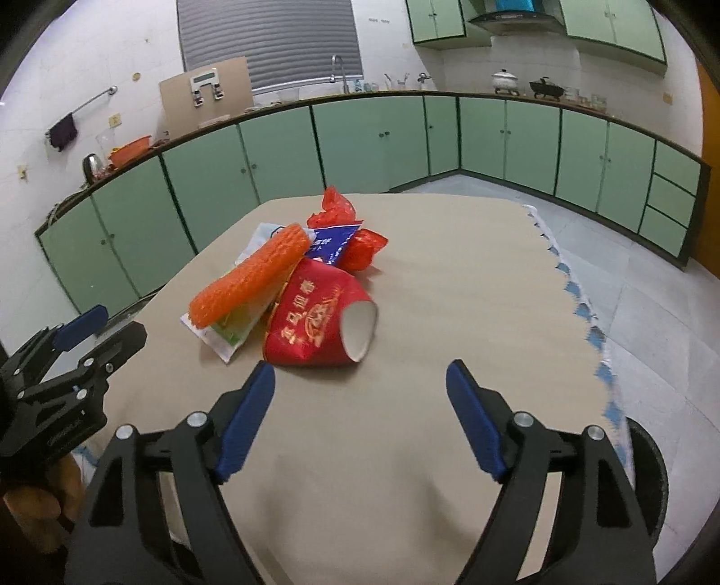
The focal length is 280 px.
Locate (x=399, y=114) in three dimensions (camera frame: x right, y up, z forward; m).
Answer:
(0.261, 1.258, 1.627)

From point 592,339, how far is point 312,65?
7.636ft

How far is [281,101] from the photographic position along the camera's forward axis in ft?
4.116

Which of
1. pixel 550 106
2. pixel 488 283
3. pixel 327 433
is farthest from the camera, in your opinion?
pixel 550 106

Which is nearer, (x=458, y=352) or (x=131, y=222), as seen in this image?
(x=458, y=352)

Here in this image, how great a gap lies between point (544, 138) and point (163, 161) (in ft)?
7.786

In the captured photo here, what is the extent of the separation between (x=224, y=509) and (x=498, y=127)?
7.863 ft

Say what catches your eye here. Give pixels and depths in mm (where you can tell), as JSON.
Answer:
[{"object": "crumpled red plastic bag", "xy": [335, 212], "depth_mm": 358}, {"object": "red cup", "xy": [315, 320], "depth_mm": 219}, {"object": "orange foam net", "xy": [251, 275]}, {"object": "blue wrapper", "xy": [333, 243], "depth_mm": 275}]

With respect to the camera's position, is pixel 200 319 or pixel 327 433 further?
pixel 200 319

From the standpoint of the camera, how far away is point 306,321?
0.730 feet

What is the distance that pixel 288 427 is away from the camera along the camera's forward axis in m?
0.176

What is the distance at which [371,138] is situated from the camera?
1.613m

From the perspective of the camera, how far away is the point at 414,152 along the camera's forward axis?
6.106 feet

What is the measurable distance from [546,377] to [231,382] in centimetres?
25.7

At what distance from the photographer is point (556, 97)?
4.232ft

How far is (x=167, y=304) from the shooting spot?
1.042ft

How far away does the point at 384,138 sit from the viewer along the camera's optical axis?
165.6 centimetres

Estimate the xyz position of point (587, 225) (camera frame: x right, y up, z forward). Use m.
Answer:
(1.496, 0.462, 1.336)
